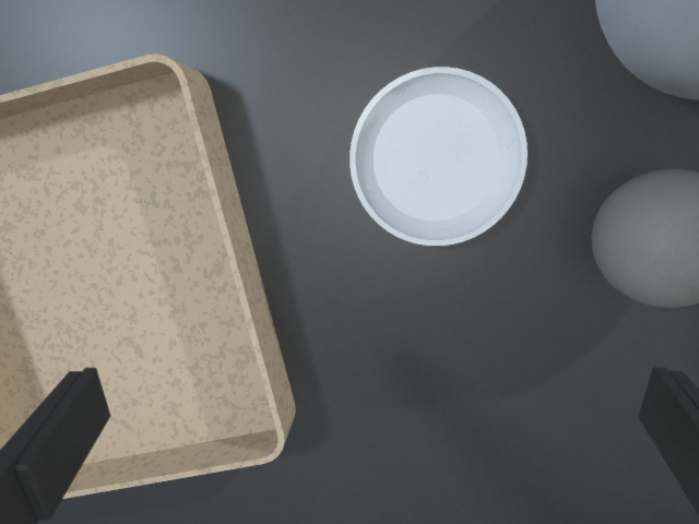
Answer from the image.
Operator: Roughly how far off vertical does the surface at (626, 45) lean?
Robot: around 5 deg
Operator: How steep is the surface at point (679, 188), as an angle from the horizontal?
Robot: around 52 deg
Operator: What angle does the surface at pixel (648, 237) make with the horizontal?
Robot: around 37 deg
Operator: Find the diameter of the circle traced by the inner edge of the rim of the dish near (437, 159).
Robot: around 0.051 m
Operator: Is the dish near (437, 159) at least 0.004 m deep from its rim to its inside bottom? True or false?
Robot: true
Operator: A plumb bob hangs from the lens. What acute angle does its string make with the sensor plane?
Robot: around 78 deg
